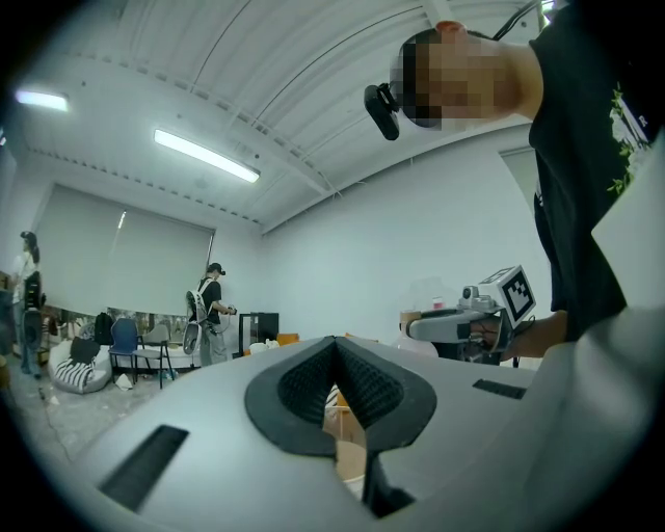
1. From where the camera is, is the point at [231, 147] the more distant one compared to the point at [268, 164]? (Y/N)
N
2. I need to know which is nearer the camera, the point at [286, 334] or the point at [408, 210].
the point at [408, 210]
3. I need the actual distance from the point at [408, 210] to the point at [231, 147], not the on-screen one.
2.34 metres
